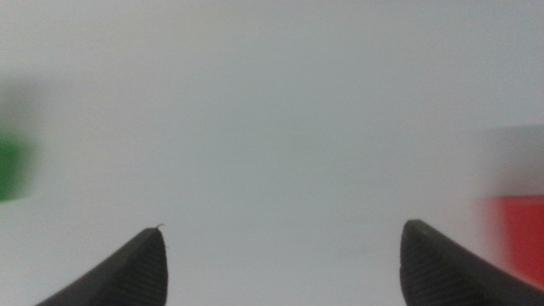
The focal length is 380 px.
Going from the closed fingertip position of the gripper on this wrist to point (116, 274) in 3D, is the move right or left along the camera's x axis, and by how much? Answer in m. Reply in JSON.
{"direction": "left", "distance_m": 0.039}

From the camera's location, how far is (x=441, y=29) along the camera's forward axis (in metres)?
0.28

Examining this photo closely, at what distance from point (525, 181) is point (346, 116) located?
0.13 metres

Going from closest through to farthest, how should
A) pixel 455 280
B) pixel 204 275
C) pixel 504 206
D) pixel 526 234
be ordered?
pixel 455 280
pixel 526 234
pixel 504 206
pixel 204 275

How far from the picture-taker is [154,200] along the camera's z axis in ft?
0.97

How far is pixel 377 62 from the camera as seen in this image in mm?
278

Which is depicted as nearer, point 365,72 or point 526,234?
point 526,234

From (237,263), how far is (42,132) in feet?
0.62

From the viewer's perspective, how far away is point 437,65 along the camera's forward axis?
274mm

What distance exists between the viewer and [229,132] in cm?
28.9

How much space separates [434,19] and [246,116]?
0.15 metres

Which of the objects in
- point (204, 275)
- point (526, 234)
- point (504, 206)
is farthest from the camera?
point (204, 275)

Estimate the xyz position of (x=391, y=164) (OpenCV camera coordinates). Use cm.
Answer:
(8.5, 0.8, 27.3)

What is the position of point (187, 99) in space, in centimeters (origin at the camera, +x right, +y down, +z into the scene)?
(-6.4, -4.1, 29.4)

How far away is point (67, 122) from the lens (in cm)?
30.6

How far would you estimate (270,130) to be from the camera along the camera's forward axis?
11.23 inches

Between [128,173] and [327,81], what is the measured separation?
16.7 cm

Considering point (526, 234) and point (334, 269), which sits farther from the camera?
point (334, 269)

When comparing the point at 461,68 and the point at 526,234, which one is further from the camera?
the point at 461,68

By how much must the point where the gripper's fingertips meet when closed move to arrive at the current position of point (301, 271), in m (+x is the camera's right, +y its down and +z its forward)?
(0.017, 0.054, 0.159)

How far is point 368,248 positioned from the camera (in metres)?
0.27

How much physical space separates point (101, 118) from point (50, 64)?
0.06 metres

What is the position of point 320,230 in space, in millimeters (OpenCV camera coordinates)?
(35, 56, 277)

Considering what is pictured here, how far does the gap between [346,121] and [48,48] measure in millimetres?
243

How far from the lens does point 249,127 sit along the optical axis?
0.29 m

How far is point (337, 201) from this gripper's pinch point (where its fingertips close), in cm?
16.3

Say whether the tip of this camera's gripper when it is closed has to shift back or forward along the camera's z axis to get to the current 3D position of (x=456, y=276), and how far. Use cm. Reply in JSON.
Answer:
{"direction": "back", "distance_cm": 3.2}
